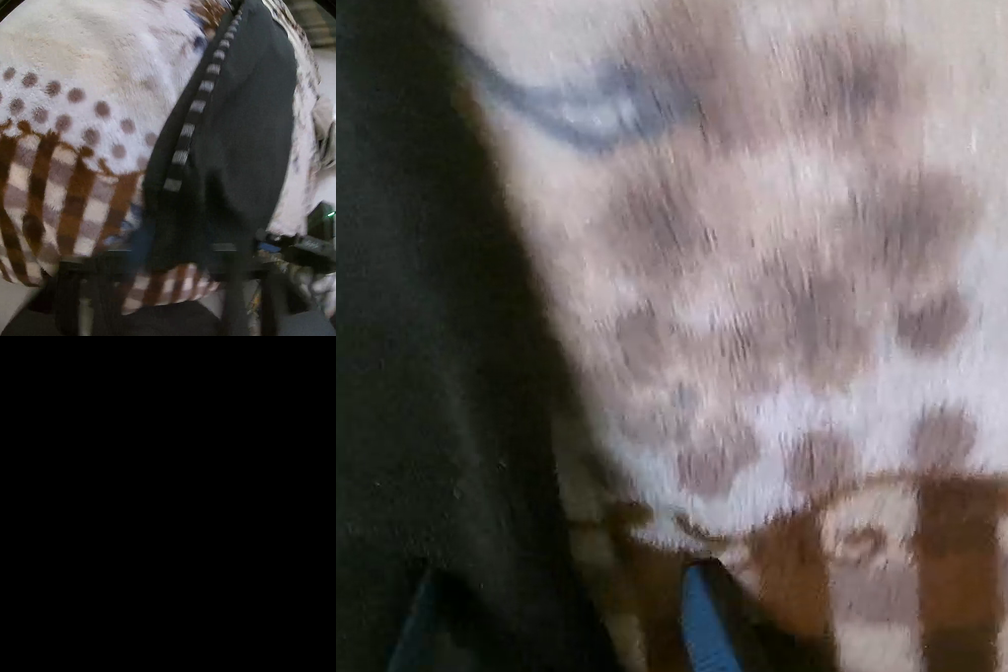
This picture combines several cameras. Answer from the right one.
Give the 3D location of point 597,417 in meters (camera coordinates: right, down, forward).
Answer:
(-0.013, 0.014, 0.106)

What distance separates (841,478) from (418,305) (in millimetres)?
78

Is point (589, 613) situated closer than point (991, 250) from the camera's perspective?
No

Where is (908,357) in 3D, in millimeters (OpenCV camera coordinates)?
(37, 3, 92)

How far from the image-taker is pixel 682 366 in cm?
10.0

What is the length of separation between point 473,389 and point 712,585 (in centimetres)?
5.5

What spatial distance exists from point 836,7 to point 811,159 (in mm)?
24

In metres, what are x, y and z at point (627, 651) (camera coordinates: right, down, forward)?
(-0.008, 0.067, 0.121)

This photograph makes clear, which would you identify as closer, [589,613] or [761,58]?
[761,58]

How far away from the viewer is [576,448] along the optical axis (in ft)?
0.357

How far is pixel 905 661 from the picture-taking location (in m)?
0.107

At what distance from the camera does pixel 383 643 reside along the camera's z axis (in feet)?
0.295

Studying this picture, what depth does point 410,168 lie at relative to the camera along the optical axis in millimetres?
95

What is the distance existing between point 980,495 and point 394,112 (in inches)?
4.67

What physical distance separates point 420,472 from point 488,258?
0.144 ft

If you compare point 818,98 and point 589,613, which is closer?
point 818,98

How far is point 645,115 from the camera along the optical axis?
90 mm

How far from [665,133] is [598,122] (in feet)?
0.034

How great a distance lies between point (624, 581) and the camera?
0.115 m

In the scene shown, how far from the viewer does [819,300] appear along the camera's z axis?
9.3cm

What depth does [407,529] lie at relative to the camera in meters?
0.114
